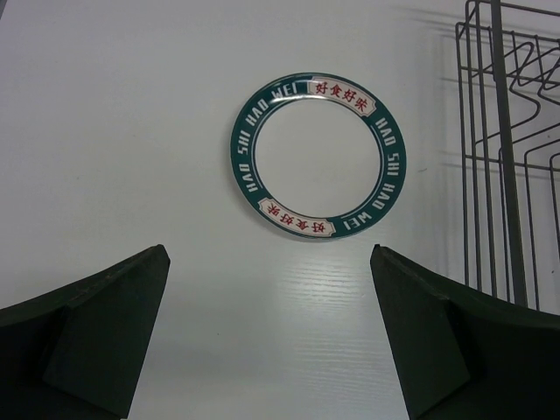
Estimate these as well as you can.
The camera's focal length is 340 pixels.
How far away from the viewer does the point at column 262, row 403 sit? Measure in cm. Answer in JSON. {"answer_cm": 29.9}
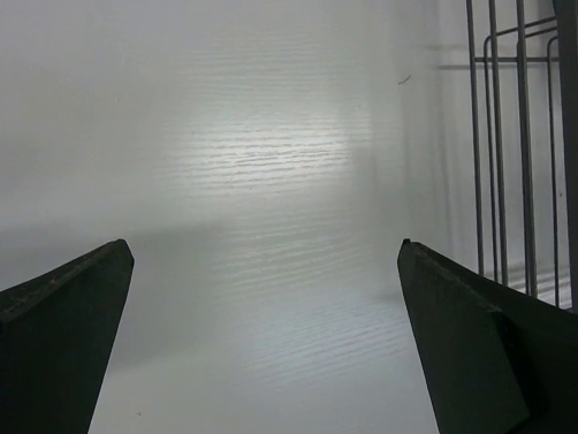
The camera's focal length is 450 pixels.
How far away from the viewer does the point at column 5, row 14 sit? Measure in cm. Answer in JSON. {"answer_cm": 21.8}
